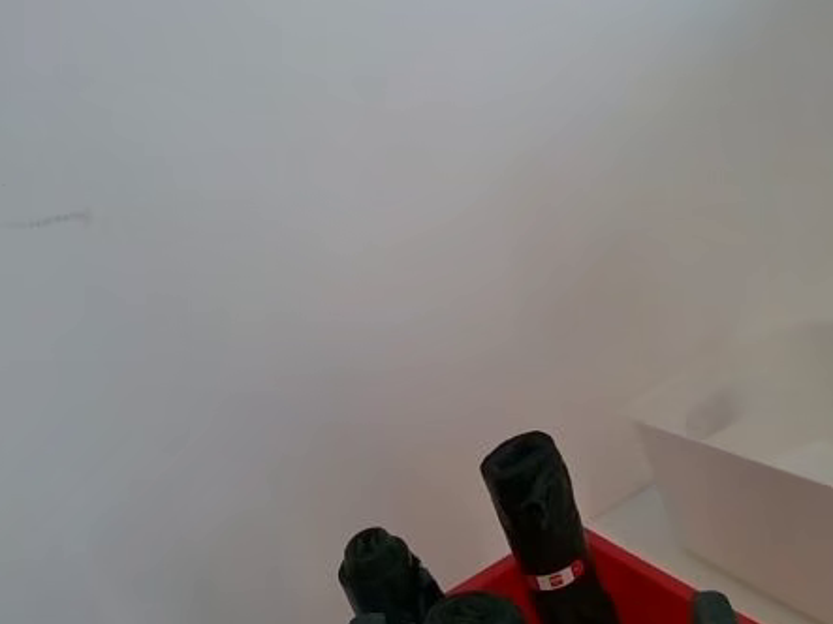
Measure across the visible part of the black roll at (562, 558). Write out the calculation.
Actual size ≈ 3.9 cm
Edge pixels: (524, 573), (587, 549)
Apparent size = √((587 − 524)² + (573 − 549)²) = 67 px
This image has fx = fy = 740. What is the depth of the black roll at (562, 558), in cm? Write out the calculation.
Depth = focal length × actual size / apparent size = 740 × 3.9 / 67 = 43.1 cm
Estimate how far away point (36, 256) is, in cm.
41.3
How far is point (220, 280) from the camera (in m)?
0.462
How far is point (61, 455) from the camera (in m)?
0.435
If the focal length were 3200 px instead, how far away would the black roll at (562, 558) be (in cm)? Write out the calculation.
Depth = focal length × actual size / apparent size = 3200 × 3.9 / 67 = 186.3 cm
